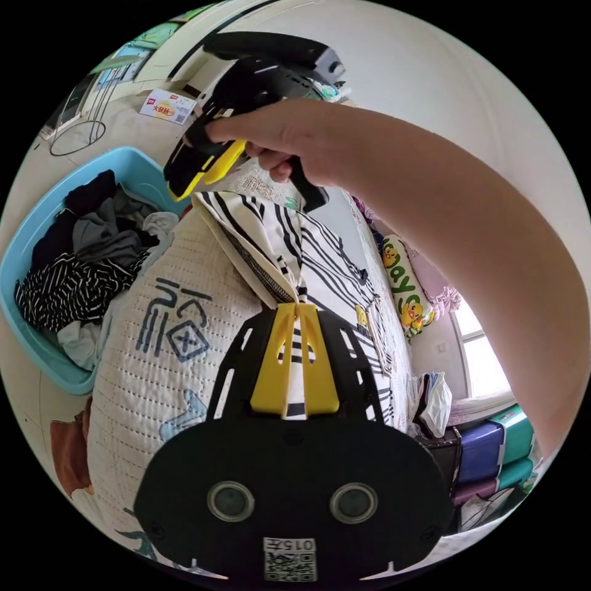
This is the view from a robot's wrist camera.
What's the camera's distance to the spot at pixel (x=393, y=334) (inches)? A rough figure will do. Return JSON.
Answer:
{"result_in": 34}
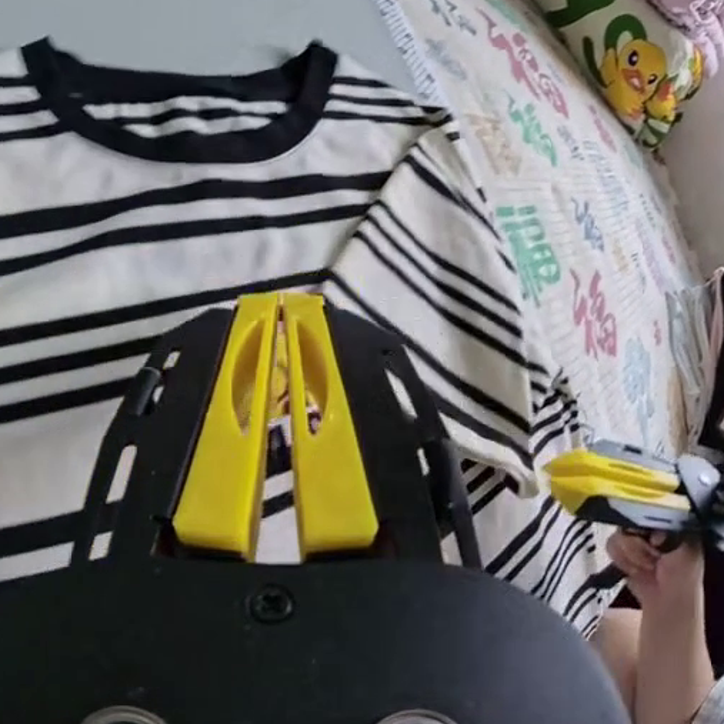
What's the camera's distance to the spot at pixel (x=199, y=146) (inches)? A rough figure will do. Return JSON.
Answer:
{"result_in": 8}
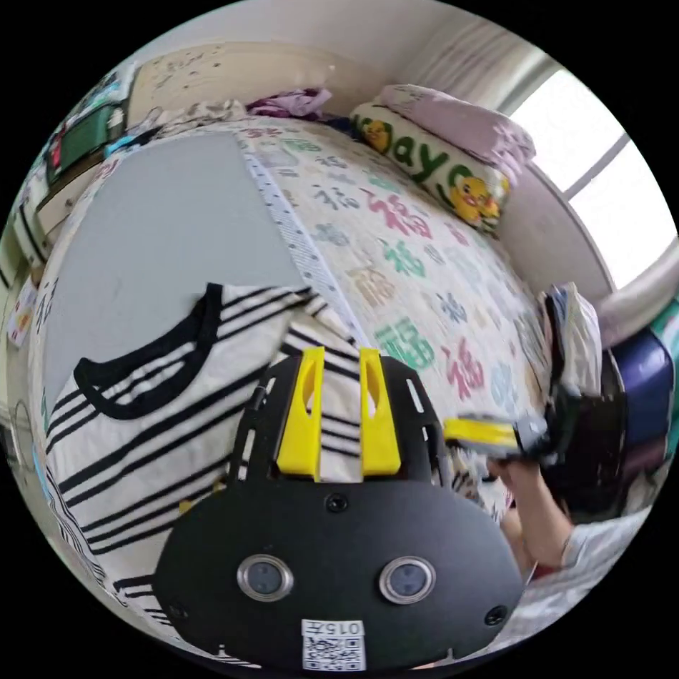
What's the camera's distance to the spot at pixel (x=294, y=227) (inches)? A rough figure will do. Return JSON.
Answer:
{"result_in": 13}
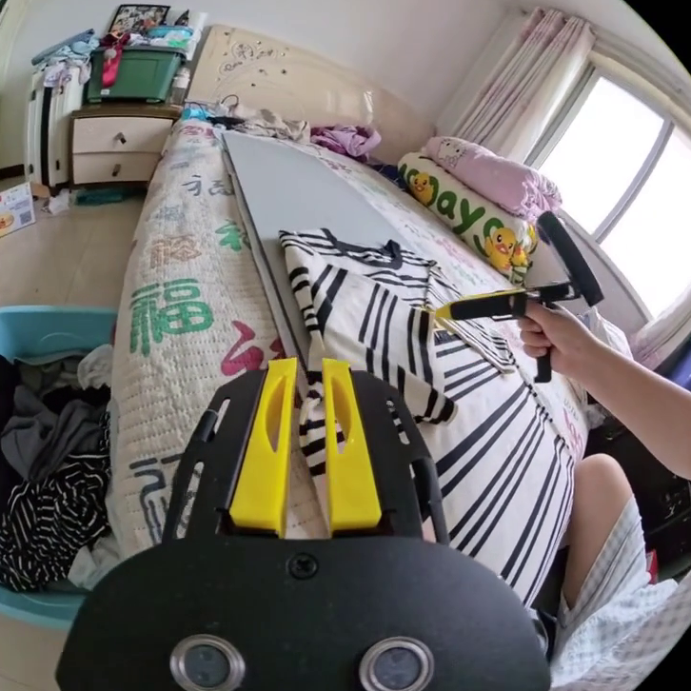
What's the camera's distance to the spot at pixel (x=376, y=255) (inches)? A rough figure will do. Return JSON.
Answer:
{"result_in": 20}
